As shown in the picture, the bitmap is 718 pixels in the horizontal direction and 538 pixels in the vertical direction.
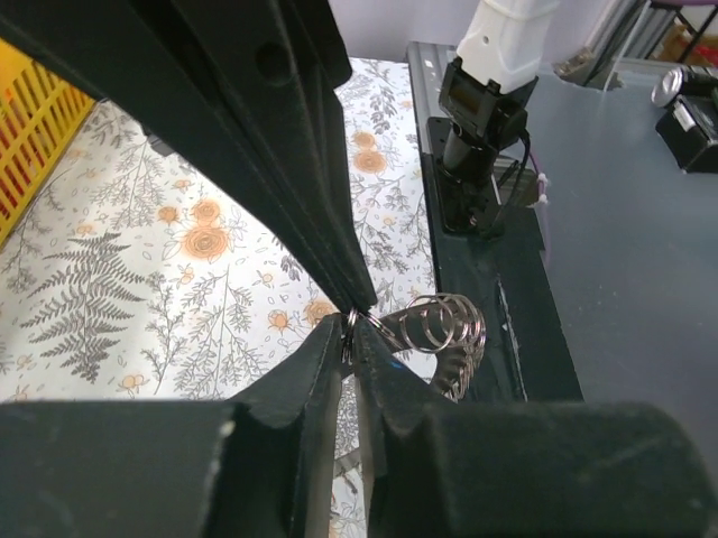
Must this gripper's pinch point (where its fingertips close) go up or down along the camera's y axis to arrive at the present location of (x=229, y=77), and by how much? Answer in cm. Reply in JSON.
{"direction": "up", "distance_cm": 6.3}

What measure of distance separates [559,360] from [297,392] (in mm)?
396

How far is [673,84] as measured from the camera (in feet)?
2.110

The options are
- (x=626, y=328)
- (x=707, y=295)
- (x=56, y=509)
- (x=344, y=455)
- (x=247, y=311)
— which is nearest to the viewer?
(x=56, y=509)

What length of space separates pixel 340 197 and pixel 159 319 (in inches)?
11.92

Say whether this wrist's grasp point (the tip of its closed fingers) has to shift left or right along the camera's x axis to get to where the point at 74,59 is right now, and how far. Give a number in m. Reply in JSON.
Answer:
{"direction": "left", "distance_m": 0.055}

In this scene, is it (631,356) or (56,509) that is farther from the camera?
(631,356)

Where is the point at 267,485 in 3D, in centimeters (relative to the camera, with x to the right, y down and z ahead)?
(-1.0, 2.6, 5.4)

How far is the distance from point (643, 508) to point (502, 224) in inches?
19.66

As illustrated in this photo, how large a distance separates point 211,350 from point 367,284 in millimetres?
281

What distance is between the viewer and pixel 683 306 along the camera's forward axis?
46.9 centimetres

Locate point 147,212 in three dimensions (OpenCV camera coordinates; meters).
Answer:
(-0.213, -0.064, 0.460)

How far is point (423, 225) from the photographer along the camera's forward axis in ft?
1.612

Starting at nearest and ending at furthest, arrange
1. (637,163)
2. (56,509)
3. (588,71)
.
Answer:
(56,509)
(637,163)
(588,71)

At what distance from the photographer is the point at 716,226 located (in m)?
0.547

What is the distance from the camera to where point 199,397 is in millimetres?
360

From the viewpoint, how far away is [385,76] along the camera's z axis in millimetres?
649

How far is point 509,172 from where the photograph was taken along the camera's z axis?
1.819ft

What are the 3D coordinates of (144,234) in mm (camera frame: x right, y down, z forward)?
(-209, -39, 444)

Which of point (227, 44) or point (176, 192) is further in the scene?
point (176, 192)

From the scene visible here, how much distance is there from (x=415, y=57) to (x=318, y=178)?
0.658 m

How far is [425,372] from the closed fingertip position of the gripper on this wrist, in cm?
26.2

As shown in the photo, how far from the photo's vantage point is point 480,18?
376mm

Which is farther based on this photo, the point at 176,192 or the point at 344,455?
the point at 176,192

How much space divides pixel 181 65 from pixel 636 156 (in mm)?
686

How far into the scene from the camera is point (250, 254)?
44.4cm

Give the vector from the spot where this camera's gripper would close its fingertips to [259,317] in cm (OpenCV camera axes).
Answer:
(-8.2, 2.3, 25.7)
